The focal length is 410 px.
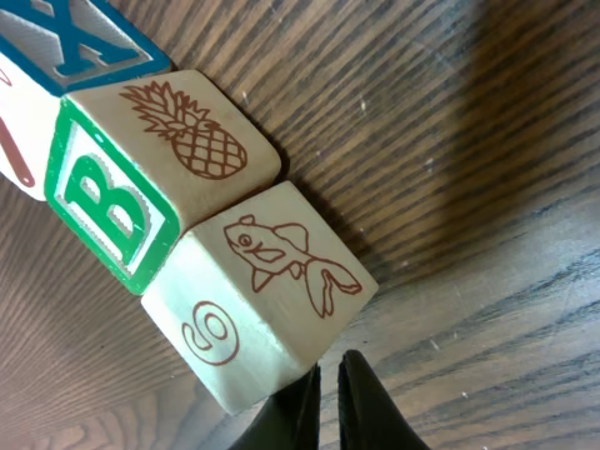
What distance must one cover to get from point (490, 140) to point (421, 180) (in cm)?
1.5

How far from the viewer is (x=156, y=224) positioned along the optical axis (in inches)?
2.87

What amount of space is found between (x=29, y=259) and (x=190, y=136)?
0.141 meters

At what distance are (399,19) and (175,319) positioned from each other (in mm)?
69

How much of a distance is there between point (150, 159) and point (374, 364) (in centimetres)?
8.3

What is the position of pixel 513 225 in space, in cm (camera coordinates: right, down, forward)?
(4.2, 0.0, 7.7)

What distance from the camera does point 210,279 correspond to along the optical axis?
0.072 meters

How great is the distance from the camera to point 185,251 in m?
0.073

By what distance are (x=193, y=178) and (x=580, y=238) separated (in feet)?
0.238

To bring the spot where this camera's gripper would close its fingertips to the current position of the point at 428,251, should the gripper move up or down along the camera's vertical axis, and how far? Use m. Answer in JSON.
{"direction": "up", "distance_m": 0.029}

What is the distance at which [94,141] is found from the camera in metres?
0.072

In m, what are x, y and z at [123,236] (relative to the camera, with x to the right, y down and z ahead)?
(-0.033, 0.002, 0.079)

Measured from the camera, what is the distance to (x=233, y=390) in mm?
80

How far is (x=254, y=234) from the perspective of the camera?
78mm

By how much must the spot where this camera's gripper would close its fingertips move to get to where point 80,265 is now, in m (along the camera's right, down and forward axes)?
(-0.091, -0.019, 0.068)

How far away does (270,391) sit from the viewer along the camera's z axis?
75mm

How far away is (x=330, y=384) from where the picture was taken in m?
0.131

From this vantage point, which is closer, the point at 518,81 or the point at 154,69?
the point at 518,81

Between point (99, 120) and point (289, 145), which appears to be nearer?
point (99, 120)

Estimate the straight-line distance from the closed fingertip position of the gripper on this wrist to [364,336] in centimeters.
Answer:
2.2

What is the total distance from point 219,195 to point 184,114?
19 millimetres

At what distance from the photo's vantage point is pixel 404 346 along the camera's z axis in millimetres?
108

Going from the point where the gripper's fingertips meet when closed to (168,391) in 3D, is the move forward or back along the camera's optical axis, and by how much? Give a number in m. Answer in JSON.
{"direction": "forward", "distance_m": 0.095}

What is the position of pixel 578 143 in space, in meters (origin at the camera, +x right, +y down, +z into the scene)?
(0.047, -0.014, 0.065)
